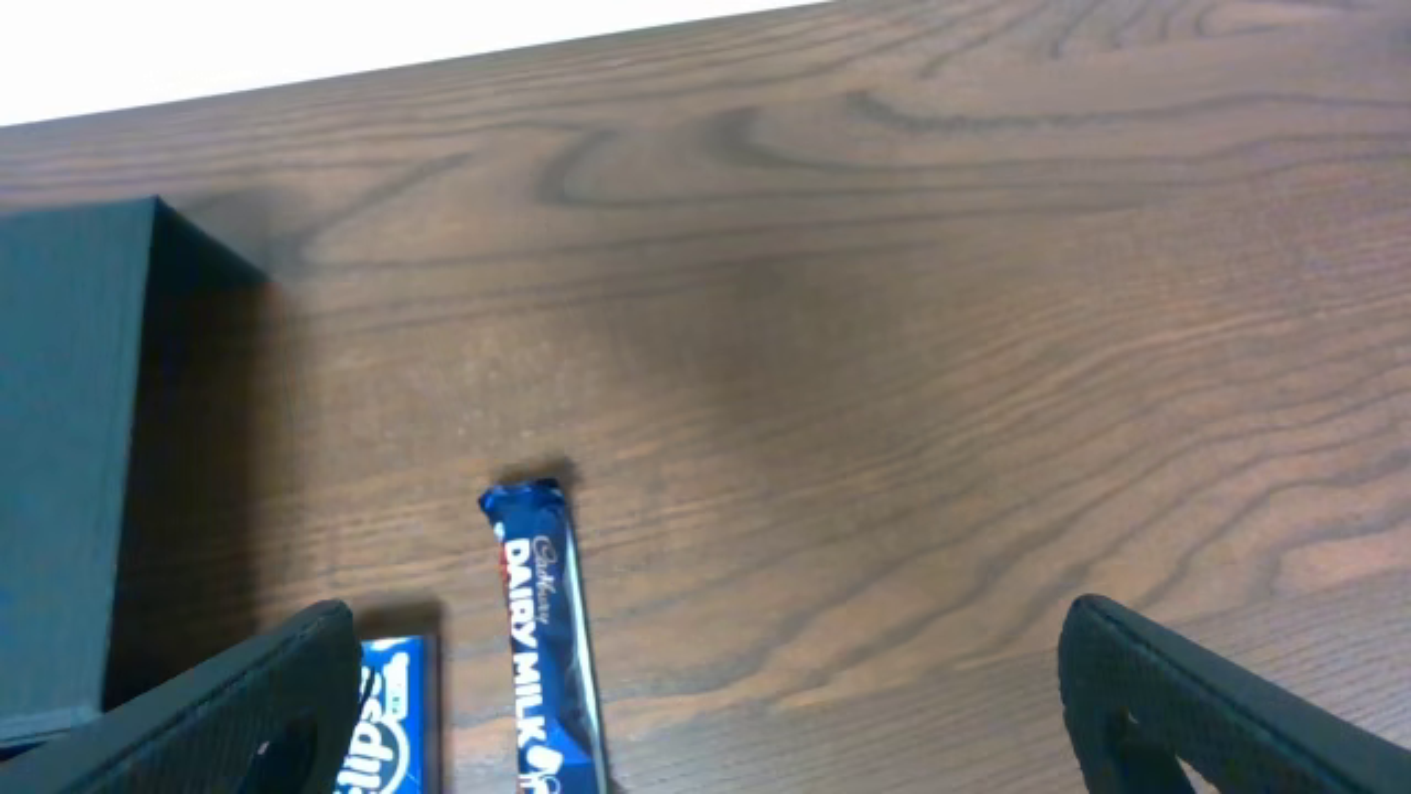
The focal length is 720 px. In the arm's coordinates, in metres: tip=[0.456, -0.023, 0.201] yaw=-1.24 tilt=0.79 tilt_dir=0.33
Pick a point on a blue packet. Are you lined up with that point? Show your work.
Blue packet: pixel (525, 508)
Going straight down, the gripper lands at: (698, 659)
Error right in the picture ≈ -0.070 m
Error up in the picture ≈ 0.057 m
Picture right, in the arm's axes = (cos(yaw), sin(yaw)) = (cos(-1.24), sin(-1.24)) = (0.325, -0.946)
Picture up, in the arm's axes = (-sin(yaw), cos(yaw)) = (0.946, 0.325)
Move = error right × picture right + error up × picture up = -0.070 × (0.325, -0.946) + 0.057 × (0.946, 0.325) = (0.031, 0.085) m
New position = tip + move = (0.456, -0.023) + (0.031, 0.085) = (0.487, 0.062) m
Length of the move = √(0.031² + 0.085²) = 0.090 m
Lined up (within 0.02 m)? 0.090 ≥ 0.02, so no
